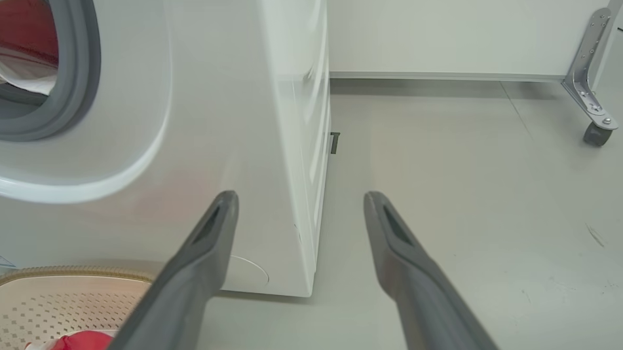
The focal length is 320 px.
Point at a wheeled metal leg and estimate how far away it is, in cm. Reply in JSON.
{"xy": [578, 82], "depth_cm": 69.4}
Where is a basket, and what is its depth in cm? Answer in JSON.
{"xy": [42, 303], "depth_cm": 41.3}
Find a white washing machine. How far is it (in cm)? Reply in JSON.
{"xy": [68, 177], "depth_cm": 35.2}
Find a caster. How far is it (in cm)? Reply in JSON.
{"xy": [598, 135], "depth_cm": 61.9}
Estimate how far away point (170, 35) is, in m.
0.204
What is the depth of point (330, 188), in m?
0.623
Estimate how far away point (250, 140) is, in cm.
25.4
